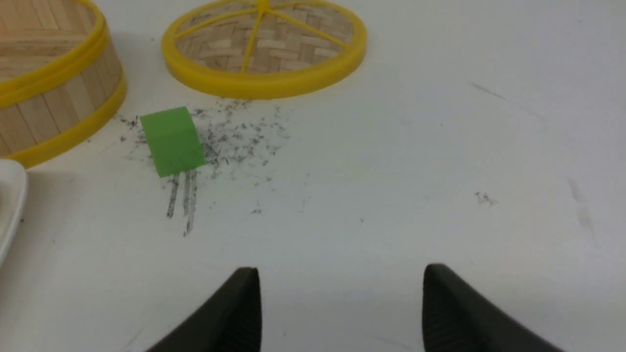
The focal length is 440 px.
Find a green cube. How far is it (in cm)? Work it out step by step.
Pixel: (170, 132)
Edges: (163, 111), (182, 171)
Span in pixels = √((182 − 163)² + (171 − 111)²) = 63 px
Actual span ≈ 4.8 cm
Distance = focal length × actual span ÷ span in pixels = 440 × 4.8 ÷ 63 = 33.5 cm
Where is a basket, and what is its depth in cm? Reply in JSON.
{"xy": [61, 75], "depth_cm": 34.0}
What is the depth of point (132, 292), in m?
0.262
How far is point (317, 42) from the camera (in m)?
0.450
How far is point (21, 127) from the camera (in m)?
0.331
